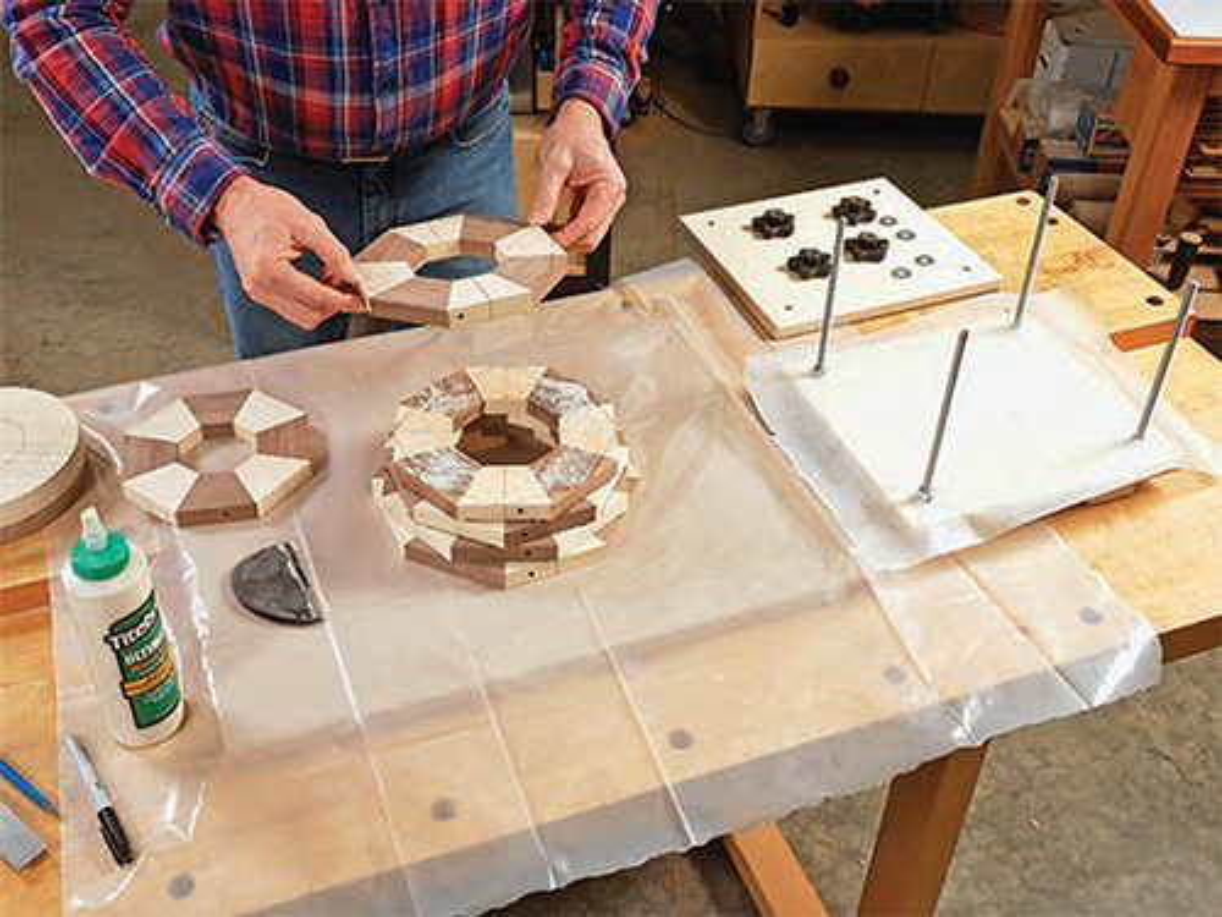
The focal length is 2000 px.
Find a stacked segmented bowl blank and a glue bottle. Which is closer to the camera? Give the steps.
Stacked segmented bowl blank: at (504, 475), depth ≈ 190.2 cm
Glue bottle: at (123, 637), depth ≈ 166.2 cm
Comparison: 166.2 < 190.2
Answer: glue bottle
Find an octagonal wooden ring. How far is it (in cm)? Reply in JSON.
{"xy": [504, 482], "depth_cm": 189.1}
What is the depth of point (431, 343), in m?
2.166
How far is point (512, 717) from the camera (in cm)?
177.0
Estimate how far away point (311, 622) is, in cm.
183.4
